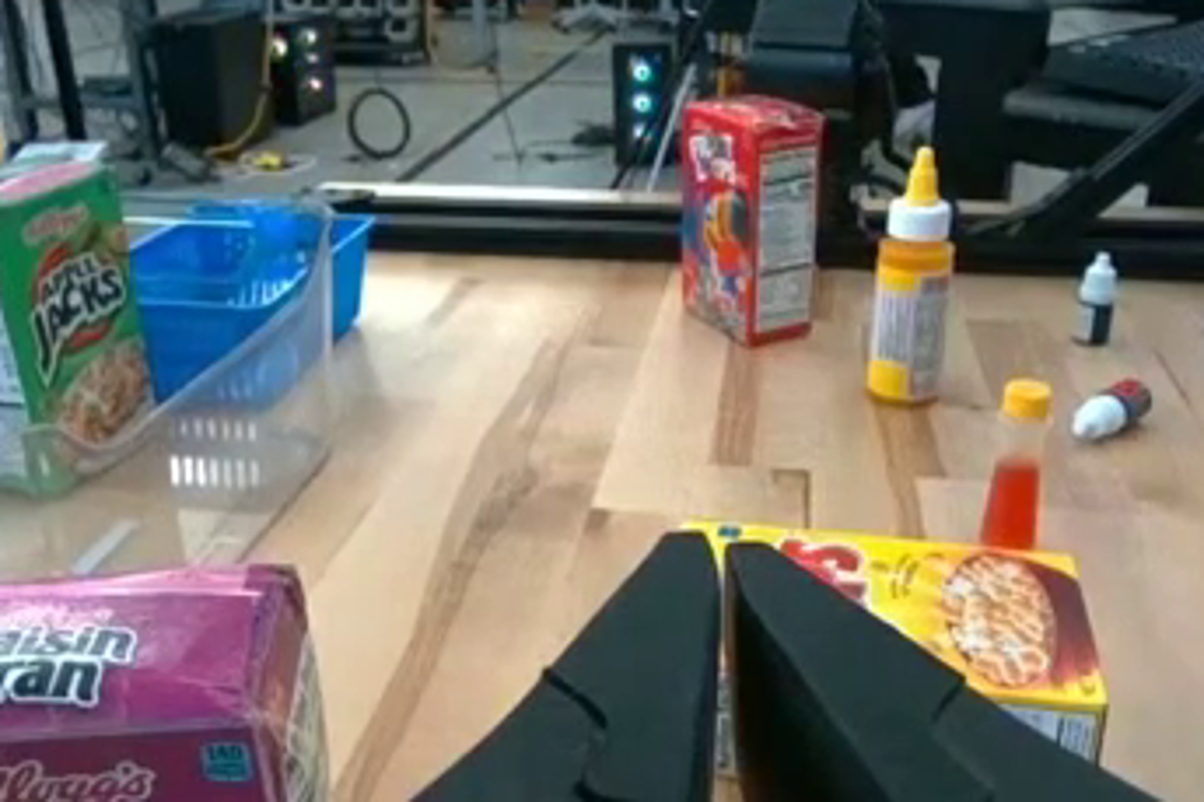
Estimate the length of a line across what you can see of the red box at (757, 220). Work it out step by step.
Real span ≈ 7.4 cm
Opposite edges: (684, 220), (813, 220)
Apparent span = 813 − 684 = 129 px
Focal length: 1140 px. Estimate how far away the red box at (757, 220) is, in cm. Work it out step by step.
Distance = focal length × real span ÷ apparent span = 1140 × 7.4 ÷ 129 = 65.4 cm
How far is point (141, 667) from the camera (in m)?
0.180
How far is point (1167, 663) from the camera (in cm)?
39.6
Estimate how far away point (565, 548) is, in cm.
46.1
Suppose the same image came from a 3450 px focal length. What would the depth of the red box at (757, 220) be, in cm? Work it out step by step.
Distance = focal length × real span ÷ apparent span = 3450 × 7.4 ÷ 129 = 197.9 cm
